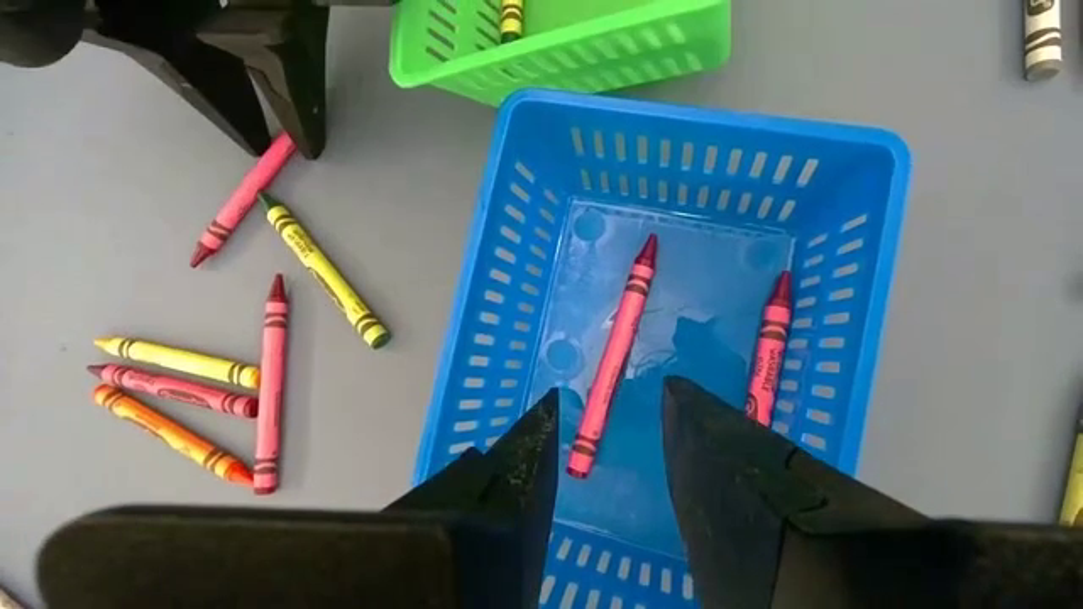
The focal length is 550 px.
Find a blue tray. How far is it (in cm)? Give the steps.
Location: (711, 126)
Edges: (450, 319), (871, 398)
Span in the image = sqrt((871 - 450)^2 + (398 - 319)^2) = 428 px
True span: about 11.3 cm
Depth = focal length * true span / span in the image = 550 * 11.3 / 428 = 14.5 cm
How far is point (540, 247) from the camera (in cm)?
20.0
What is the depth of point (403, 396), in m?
0.221
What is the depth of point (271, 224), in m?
0.243
